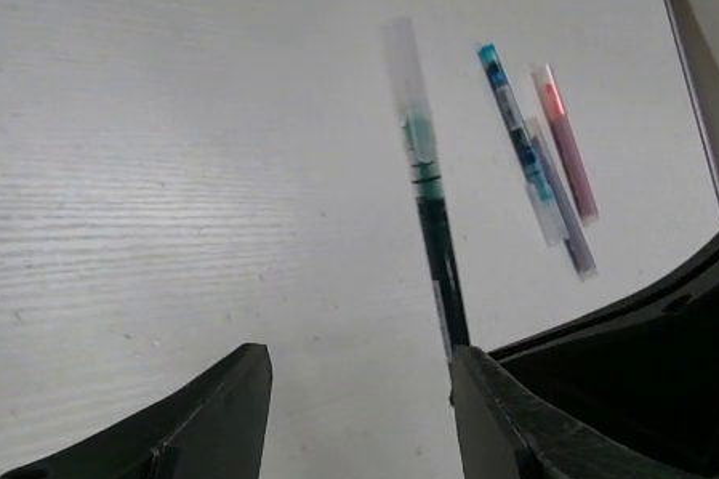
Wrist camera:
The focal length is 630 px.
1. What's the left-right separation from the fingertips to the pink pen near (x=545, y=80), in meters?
right by 0.127 metres
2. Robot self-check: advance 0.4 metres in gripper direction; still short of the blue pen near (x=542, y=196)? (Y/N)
N
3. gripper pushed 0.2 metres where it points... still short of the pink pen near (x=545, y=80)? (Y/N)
Y
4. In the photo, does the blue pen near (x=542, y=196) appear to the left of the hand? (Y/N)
N
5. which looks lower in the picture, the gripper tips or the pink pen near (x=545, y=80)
the gripper tips
